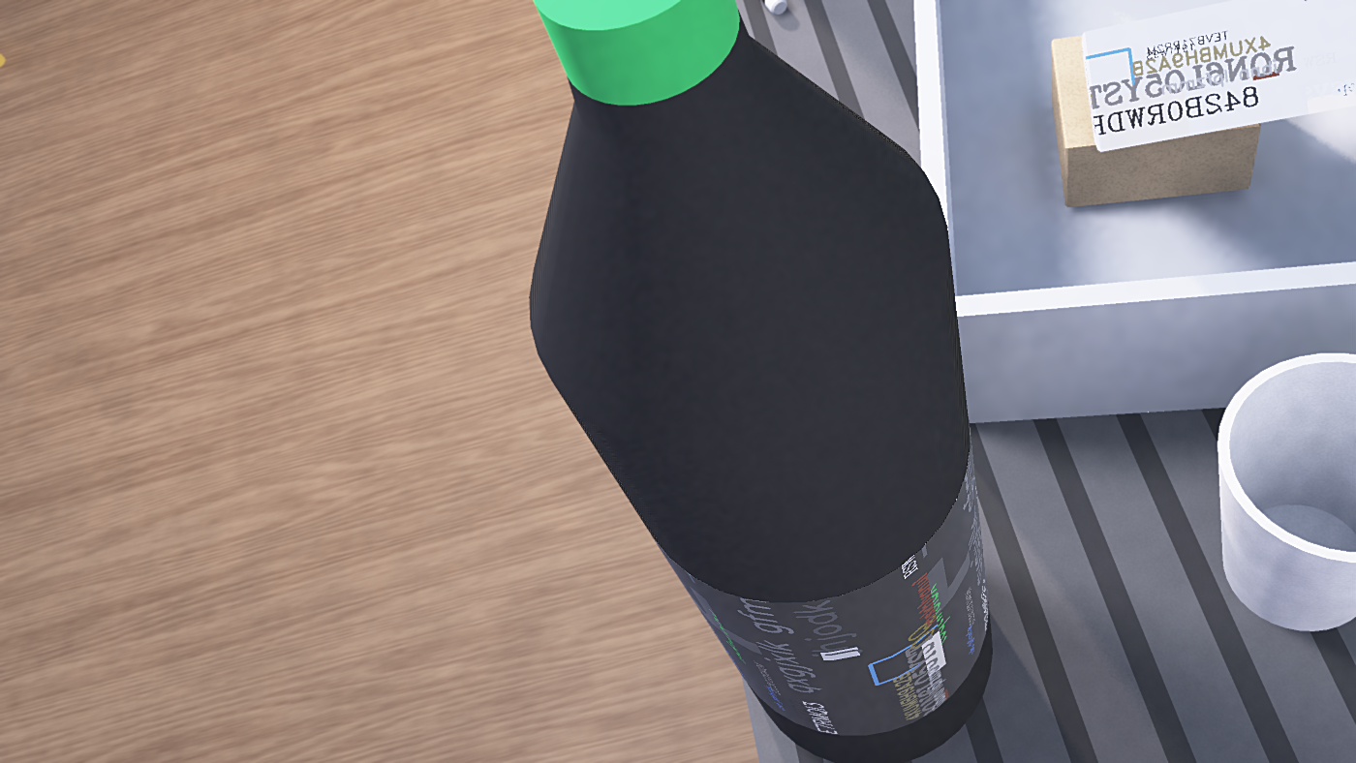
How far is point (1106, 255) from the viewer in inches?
19.65

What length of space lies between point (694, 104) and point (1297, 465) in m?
0.30

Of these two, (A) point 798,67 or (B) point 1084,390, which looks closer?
(B) point 1084,390

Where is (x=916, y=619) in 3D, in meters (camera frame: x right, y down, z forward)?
(0.063, 0.062, 0.322)

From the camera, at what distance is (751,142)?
20.3 cm

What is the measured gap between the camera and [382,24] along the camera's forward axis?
1.69m

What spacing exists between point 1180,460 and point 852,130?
0.28 metres

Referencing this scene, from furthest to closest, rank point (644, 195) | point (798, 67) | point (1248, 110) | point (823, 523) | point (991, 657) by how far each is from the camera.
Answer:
point (798, 67) → point (991, 657) → point (1248, 110) → point (823, 523) → point (644, 195)

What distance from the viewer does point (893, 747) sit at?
0.40m

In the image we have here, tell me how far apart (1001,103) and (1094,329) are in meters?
0.17

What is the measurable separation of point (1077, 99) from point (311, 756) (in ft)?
3.08

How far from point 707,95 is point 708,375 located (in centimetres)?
5.2

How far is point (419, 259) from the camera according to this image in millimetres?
1438

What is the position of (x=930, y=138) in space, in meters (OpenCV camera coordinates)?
(0.095, -0.091, 0.460)

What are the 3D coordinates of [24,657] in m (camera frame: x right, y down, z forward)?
(-0.683, 0.289, 1.282)

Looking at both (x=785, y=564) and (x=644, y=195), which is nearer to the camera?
(x=644, y=195)

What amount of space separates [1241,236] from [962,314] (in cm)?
15.0

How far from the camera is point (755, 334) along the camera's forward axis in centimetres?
21.7

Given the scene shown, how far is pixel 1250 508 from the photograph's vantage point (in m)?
0.35

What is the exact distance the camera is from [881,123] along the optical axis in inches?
22.43

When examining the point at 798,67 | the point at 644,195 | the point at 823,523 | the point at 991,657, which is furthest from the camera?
the point at 798,67

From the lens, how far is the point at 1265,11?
37.3 centimetres

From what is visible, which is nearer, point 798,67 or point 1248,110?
point 1248,110
